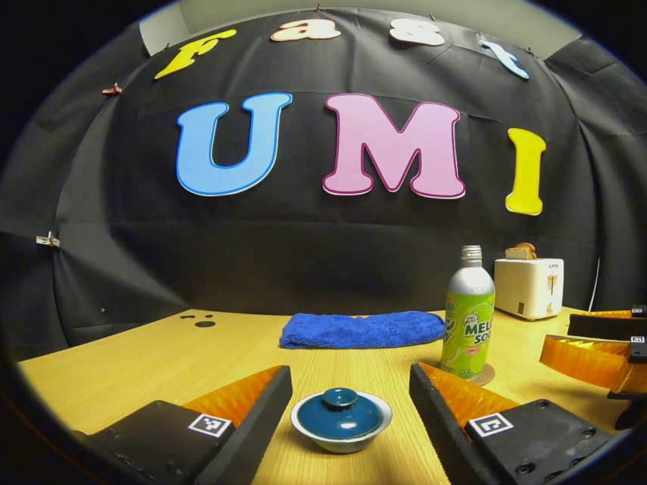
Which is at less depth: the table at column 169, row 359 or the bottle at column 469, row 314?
the bottle

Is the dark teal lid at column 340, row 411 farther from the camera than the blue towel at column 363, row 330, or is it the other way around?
It's the blue towel.

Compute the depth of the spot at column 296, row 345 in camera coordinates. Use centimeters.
39.7 centimeters from the camera.

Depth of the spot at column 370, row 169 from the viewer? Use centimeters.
Its depth is about 56.9 centimeters.

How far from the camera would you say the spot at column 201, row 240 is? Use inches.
Roughly 23.6 inches.

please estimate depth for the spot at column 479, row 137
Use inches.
21.0 inches, roughly.

